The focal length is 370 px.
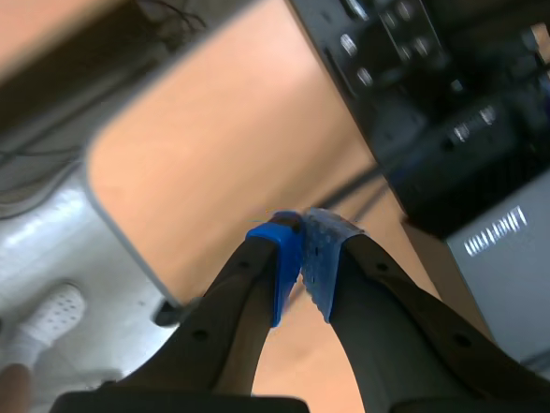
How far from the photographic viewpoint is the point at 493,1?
0.270m

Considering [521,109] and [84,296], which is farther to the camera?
[84,296]

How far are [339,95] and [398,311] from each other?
0.297m

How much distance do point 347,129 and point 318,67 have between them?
0.205 feet

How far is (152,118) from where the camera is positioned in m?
0.318

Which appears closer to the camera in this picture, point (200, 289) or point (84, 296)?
point (200, 289)

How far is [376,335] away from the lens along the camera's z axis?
0.087 metres

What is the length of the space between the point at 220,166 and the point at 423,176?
197mm

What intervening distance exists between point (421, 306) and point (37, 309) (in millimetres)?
1106

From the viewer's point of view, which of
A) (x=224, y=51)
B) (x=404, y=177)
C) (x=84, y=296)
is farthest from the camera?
(x=84, y=296)

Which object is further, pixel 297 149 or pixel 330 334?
pixel 330 334

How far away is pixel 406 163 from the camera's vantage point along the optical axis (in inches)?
14.05

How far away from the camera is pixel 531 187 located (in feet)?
1.011

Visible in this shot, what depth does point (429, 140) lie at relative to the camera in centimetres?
33.2

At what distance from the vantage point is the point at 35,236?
0.953 metres

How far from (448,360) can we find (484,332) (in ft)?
1.104

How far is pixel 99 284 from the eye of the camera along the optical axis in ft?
3.296

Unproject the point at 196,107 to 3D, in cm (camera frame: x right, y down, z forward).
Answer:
(-6.9, -8.7, 32.4)

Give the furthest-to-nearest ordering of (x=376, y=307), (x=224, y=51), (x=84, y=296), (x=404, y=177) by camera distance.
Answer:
(x=84, y=296)
(x=404, y=177)
(x=224, y=51)
(x=376, y=307)

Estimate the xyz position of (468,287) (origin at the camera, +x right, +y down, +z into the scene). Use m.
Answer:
(0.166, 0.070, 0.316)

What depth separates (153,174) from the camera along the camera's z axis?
1.071ft

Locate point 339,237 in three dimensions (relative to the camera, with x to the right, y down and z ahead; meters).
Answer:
(0.019, 0.009, 0.107)

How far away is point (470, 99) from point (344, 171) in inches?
5.18
